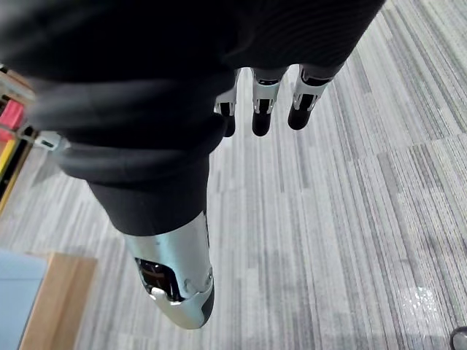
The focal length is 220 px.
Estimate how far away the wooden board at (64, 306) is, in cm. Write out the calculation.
Physical span ≈ 19.8 cm
Edges: (36, 298), (82, 311)
Span in pixels = √((82 − 36)² + (311 − 298)²) = 48 px
Depth = focal length × physical span ÷ span in pixels = 220 × 19.8 ÷ 48 = 90.8 cm
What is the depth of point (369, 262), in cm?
49.6
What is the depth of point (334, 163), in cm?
63.0
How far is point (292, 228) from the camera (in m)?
0.620
